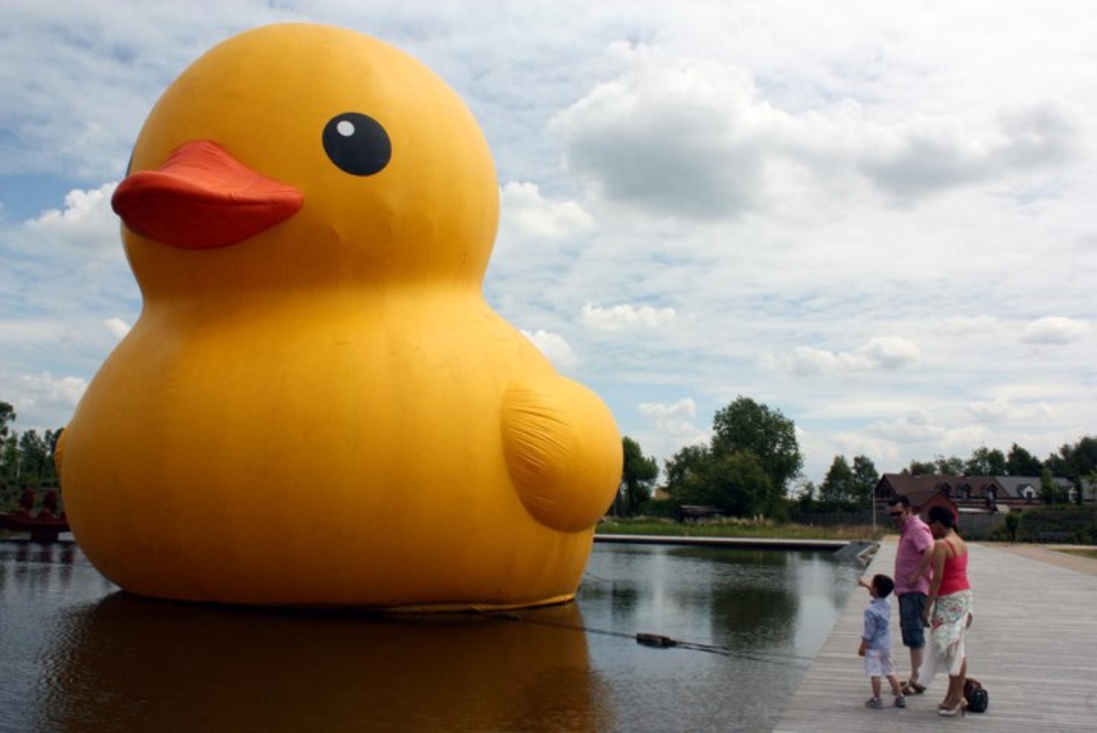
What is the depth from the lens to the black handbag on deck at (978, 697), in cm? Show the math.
Opposite edges: (975, 679), (975, 713)
True span parallel to the image plane ~ 20.8 cm
Apparent span = 713 - 679 = 34 px
Focal length ~ 980 px
Depth = focal length * true span / apparent span = 980 * 20.8 / 34 = 599.5 cm
